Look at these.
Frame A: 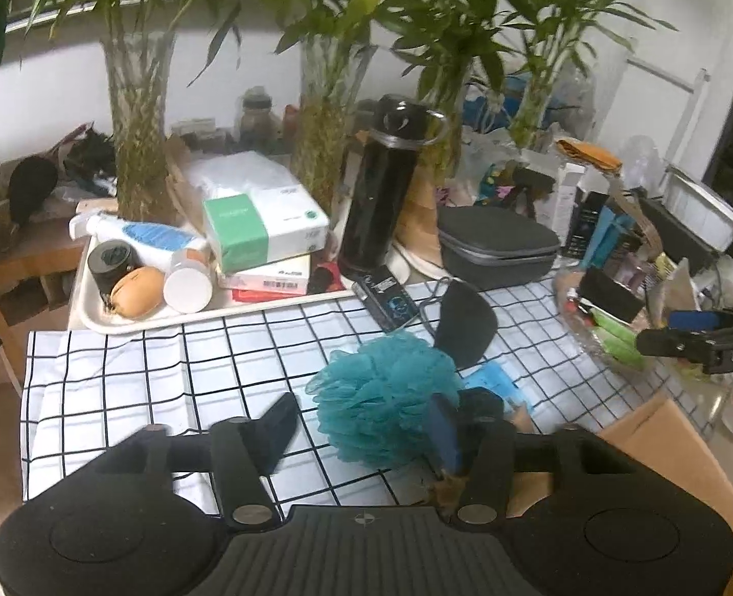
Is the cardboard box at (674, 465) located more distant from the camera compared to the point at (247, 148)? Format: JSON {"result": false}
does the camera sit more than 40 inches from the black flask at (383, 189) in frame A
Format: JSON {"result": false}
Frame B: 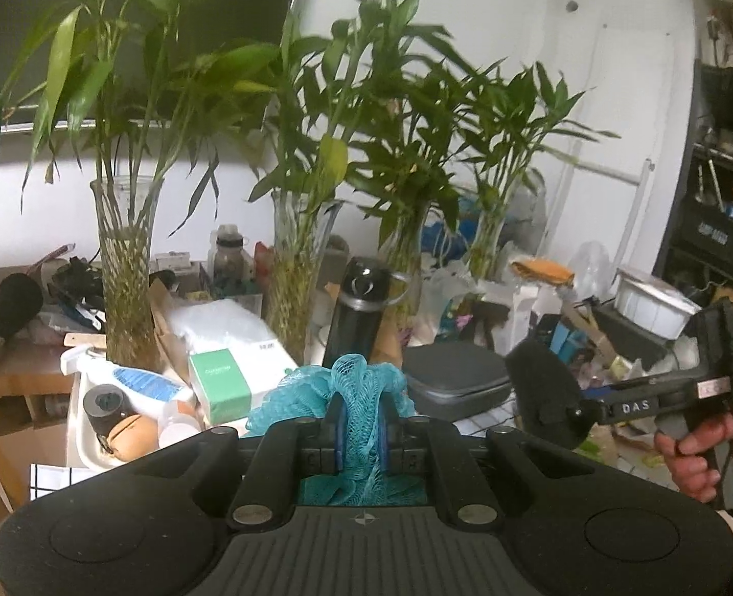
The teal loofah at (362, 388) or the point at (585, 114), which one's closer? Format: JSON {"result": "teal loofah at (362, 388)"}
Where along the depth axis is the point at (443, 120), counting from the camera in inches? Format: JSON {"result_in": 24.5}
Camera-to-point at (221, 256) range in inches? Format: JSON {"result_in": 34.0}
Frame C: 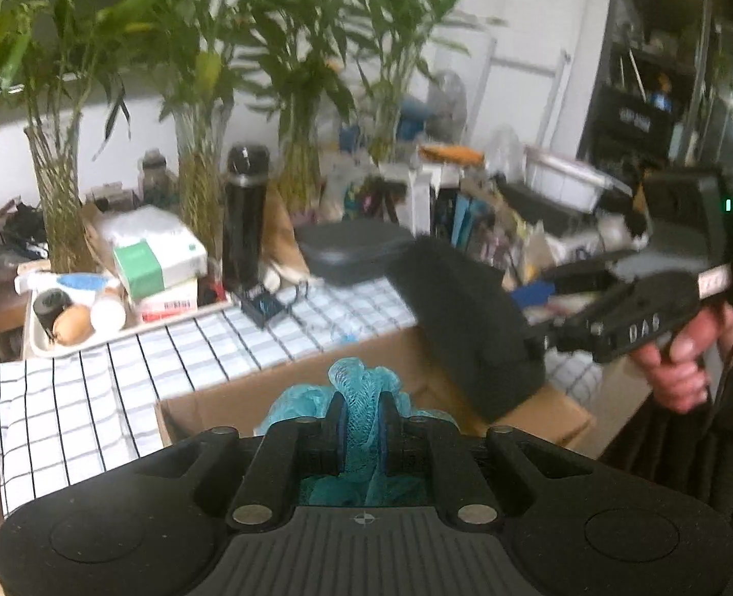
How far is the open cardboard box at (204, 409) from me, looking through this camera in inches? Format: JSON {"result_in": 8.7}
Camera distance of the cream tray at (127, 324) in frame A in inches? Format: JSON {"result_in": 13.8}
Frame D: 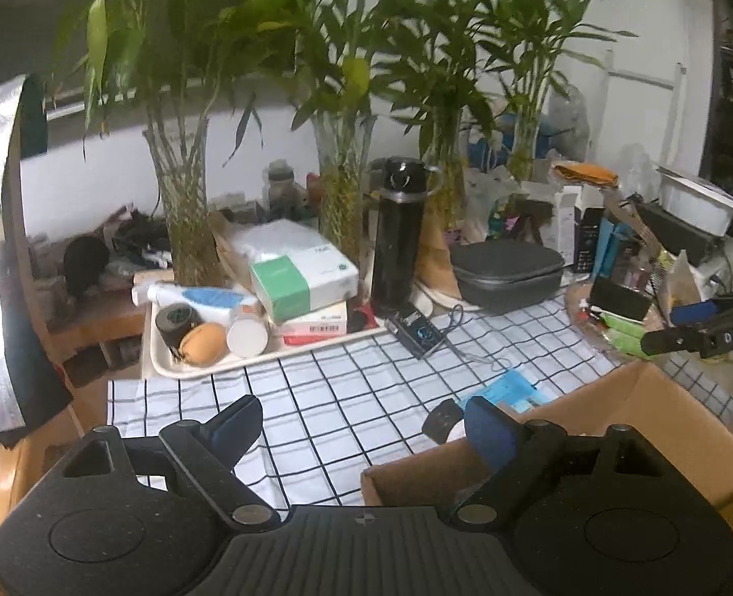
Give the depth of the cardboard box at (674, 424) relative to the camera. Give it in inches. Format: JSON {"result_in": 8.8}
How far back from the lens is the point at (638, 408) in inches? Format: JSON {"result_in": 10.2}
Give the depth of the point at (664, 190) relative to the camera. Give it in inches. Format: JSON {"result_in": 26.6}
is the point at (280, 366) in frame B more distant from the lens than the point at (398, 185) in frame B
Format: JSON {"result": false}
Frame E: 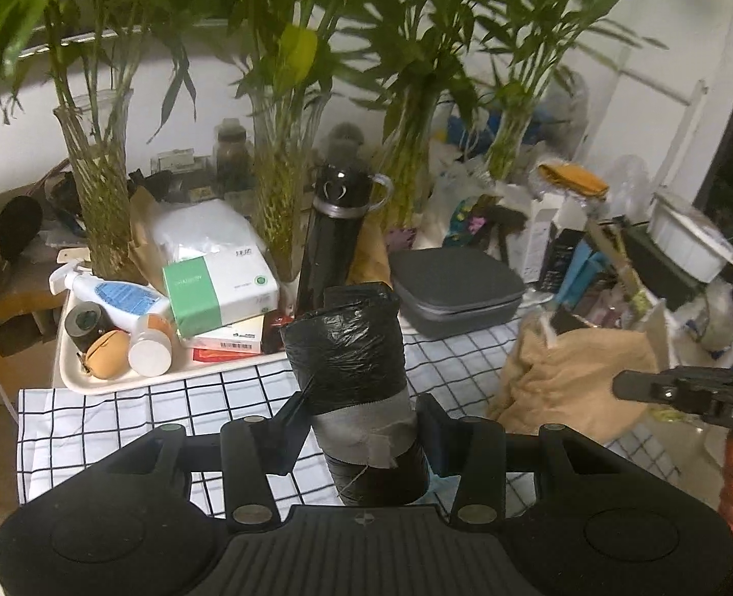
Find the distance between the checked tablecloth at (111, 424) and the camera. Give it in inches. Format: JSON {"result_in": 13.6}
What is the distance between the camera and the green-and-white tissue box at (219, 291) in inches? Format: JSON {"result_in": 16.8}
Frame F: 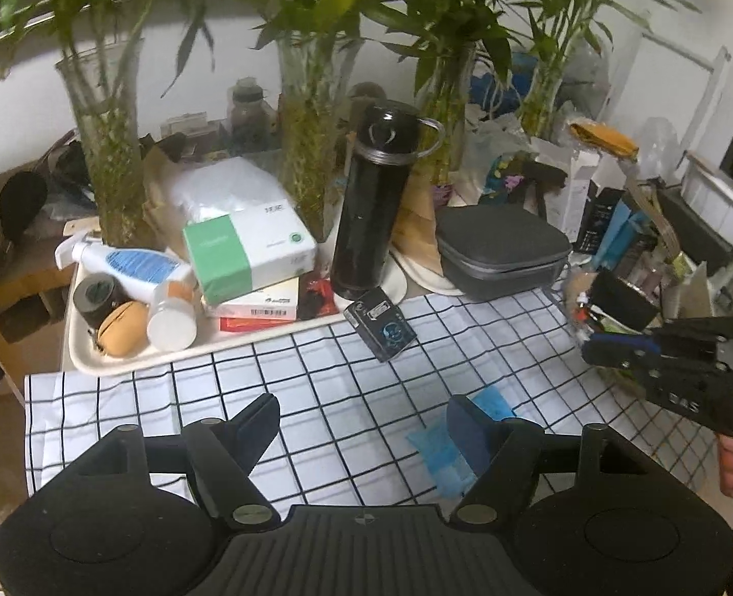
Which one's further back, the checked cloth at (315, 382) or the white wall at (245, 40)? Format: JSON {"result": "white wall"}
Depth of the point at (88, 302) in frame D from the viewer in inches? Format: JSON {"result_in": 27.5}
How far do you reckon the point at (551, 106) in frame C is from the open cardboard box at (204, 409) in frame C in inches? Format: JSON {"result_in": 55.2}
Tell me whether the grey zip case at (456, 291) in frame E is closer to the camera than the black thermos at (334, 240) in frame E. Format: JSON {"result": false}
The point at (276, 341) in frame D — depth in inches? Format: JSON {"result_in": 20.5}
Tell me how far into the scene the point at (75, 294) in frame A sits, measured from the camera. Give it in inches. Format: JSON {"result_in": 14.5}
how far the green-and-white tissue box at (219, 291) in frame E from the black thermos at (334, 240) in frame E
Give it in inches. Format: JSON {"result_in": 5.9}
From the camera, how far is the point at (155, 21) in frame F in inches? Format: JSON {"result_in": 24.0}
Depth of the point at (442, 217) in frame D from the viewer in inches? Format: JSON {"result_in": 28.8}
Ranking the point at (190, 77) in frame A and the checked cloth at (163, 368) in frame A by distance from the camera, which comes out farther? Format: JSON {"result": "point at (190, 77) in frame A"}
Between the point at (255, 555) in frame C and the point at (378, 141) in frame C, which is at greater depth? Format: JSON {"result": "point at (378, 141) in frame C"}
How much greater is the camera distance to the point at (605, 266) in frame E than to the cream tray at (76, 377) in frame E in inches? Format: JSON {"result_in": 8.9}
